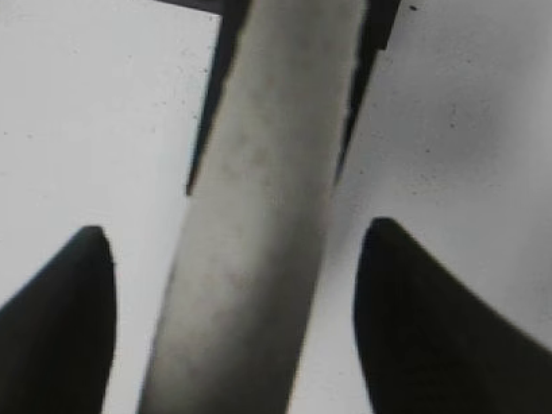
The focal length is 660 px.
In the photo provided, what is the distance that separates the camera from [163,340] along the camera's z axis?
7.8 cm

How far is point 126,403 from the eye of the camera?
0.28m

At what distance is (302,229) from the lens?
73 mm

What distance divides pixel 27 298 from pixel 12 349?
1.3 cm

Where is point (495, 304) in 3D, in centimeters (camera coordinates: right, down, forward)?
(8.0, 3.5, 25.1)

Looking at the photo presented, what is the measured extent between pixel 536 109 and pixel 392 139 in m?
0.04

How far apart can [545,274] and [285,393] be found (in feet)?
0.61

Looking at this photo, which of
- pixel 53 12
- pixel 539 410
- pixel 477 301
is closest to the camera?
pixel 539 410

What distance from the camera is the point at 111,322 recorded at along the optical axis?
117mm

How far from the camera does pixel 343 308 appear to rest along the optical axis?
0.25 metres

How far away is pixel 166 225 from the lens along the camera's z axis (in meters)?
0.23

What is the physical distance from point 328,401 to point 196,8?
165 millimetres

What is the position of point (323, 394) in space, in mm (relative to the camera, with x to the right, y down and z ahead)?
(18, 73, 273)

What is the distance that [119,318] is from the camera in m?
0.25

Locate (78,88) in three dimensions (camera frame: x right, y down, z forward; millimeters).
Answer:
(-63, -38, 207)

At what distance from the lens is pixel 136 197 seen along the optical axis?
22.7cm

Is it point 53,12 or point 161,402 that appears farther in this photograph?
point 53,12

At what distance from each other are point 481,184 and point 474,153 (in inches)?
0.47

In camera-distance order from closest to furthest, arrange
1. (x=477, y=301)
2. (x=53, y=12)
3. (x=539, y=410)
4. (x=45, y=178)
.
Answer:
(x=539, y=410) → (x=477, y=301) → (x=53, y=12) → (x=45, y=178)

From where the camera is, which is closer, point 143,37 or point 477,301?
point 477,301

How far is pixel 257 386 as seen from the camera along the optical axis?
0.08 metres

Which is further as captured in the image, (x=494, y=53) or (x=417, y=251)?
(x=494, y=53)
